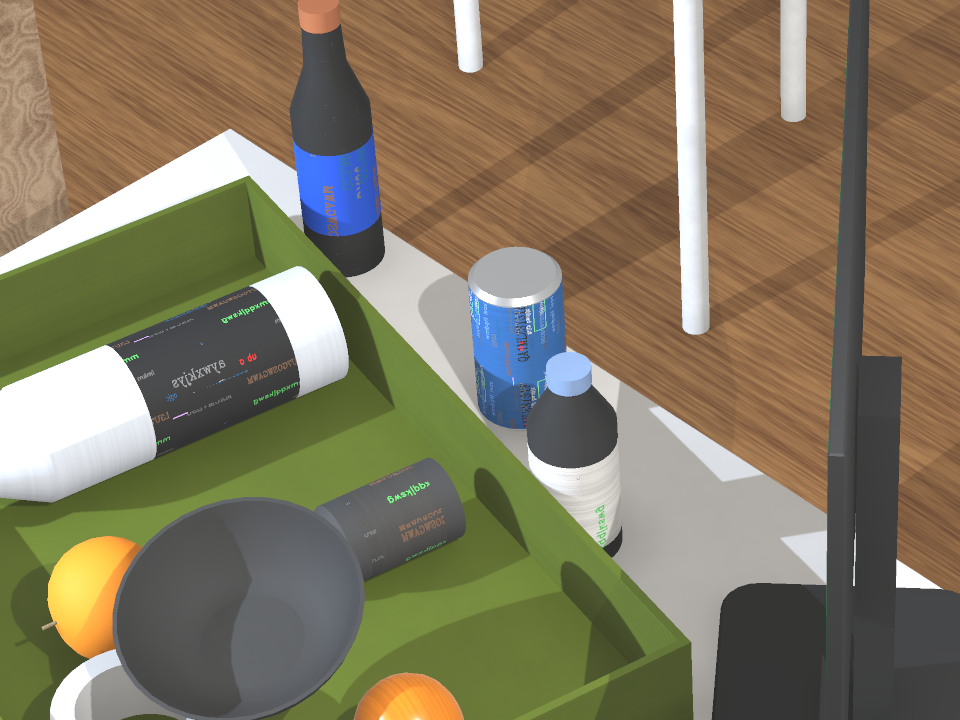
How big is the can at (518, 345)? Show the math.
Actual size ≈ 13.4 cm
Edge pixels: (513, 247), (524, 430)
Apparent size = √((524 - 513)² + (430 - 247)²) = 183 px
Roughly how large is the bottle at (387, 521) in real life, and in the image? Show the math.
Actual size ≈ 8.4 cm
Edge pixels: (347, 540), (456, 491)
Apparent size = √((456 - 347)² + (540 - 491)²) = 120 px
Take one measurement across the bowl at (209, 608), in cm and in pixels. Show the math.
Actual size ≈ 16.1 cm
Edge pixels: (113, 608), (363, 608)
Apparent size = 363 - 113 = 250 px
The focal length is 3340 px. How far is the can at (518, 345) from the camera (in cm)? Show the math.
Depth = focal length · actual size / apparent size = 3340 · 13.4 / 183 = 244.6 cm
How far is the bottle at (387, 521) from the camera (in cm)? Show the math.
Depth = focal length · actual size / apparent size = 3340 · 8.4 / 120 = 233.8 cm
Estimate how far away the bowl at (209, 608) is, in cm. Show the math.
Depth = focal length · actual size / apparent size = 3340 · 16.1 / 250 = 215.1 cm
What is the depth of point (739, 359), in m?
3.388
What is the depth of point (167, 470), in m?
2.374
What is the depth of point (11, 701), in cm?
220.8
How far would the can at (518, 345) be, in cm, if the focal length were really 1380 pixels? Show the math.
Depth = focal length · actual size / apparent size = 1380 · 13.4 / 183 = 101.0 cm
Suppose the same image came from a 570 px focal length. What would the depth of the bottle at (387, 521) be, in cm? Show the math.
Depth = focal length · actual size / apparent size = 570 · 8.4 / 120 = 39.9 cm
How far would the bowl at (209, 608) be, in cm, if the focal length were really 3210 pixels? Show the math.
Depth = focal length · actual size / apparent size = 3210 · 16.1 / 250 = 206.7 cm
